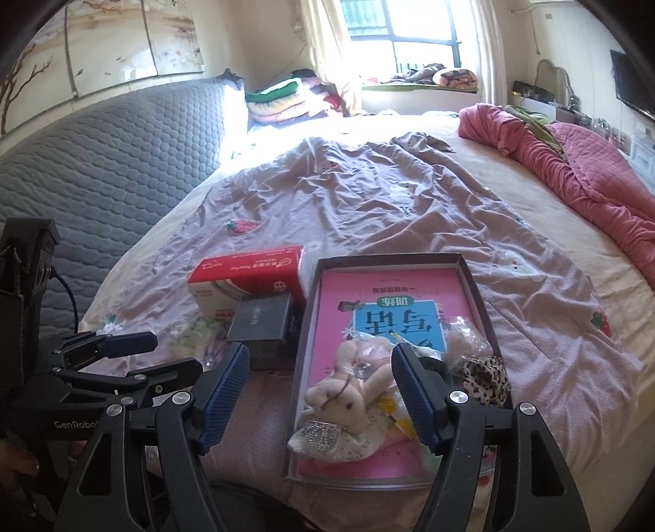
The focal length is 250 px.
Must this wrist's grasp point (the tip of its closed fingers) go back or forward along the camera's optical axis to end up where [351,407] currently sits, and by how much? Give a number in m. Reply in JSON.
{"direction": "forward", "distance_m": 0.054}

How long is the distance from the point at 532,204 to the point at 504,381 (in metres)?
0.556

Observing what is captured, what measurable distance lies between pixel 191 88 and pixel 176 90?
15.3 cm

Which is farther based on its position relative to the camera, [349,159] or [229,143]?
[229,143]

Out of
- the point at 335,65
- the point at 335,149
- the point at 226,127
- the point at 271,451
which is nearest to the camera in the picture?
the point at 271,451

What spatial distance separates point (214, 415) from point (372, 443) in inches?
6.56

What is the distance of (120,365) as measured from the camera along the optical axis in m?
0.325

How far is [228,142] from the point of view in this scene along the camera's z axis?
4.156ft

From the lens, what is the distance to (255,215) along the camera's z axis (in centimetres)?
61.9

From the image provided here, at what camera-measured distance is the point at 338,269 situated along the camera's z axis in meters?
0.388

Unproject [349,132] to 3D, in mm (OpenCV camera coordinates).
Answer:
(142, -776, 1161)

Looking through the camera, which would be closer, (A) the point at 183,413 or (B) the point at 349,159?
(A) the point at 183,413

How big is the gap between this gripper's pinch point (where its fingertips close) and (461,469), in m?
0.093

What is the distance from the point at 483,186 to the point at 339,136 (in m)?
0.817

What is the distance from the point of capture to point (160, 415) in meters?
0.062

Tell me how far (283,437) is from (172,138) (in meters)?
1.177

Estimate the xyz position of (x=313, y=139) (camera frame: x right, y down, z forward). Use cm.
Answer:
(-3.1, -47.0, 75.3)

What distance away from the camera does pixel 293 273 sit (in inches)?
12.17

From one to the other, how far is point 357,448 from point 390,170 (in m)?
0.708

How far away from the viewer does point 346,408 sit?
7.22 inches

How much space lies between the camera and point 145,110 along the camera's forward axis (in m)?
0.676

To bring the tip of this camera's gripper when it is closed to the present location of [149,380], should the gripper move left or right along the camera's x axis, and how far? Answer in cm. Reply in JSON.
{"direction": "left", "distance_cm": 9.9}

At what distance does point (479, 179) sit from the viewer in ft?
1.939

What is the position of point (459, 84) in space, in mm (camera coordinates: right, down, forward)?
(1546, -2204, 1888)

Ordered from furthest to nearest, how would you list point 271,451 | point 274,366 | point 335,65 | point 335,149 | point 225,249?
point 335,65 → point 335,149 → point 225,249 → point 274,366 → point 271,451

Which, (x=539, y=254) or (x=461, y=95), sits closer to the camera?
(x=539, y=254)

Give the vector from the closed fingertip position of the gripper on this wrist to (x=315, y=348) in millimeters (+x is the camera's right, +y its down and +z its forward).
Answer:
(-11, 48, 178)
